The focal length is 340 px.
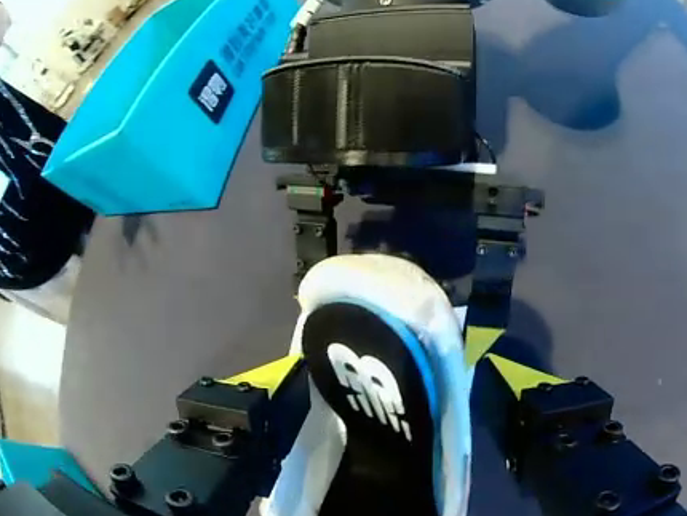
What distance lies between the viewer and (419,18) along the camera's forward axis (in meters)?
0.099

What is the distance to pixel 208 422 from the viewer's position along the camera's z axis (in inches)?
3.05

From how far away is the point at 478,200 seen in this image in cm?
13.0

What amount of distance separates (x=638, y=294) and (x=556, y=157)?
0.419 ft

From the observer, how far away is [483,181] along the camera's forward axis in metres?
0.127

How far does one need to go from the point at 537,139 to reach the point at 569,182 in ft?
0.159

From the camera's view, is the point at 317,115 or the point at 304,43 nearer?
the point at 317,115

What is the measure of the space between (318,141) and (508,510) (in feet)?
0.769

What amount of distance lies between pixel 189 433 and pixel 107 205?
0.459 m

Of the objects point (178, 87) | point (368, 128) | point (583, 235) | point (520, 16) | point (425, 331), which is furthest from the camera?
point (520, 16)

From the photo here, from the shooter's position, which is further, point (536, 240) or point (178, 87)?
point (178, 87)

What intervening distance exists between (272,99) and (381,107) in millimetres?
32

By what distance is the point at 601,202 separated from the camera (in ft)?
0.644

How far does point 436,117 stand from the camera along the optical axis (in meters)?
0.078

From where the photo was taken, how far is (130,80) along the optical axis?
0.454 metres

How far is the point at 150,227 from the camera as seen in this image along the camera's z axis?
384mm

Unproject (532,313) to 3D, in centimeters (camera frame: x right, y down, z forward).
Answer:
(12.3, 3.9, 19.5)

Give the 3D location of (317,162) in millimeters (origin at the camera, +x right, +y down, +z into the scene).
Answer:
(-7, -24, 83)

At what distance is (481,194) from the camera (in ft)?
0.423

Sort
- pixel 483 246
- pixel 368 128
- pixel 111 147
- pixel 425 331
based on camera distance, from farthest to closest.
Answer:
1. pixel 111 147
2. pixel 483 246
3. pixel 425 331
4. pixel 368 128

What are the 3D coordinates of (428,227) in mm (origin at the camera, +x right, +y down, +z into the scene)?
(64, -22, 246)

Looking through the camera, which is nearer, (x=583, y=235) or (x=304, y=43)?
(x=304, y=43)
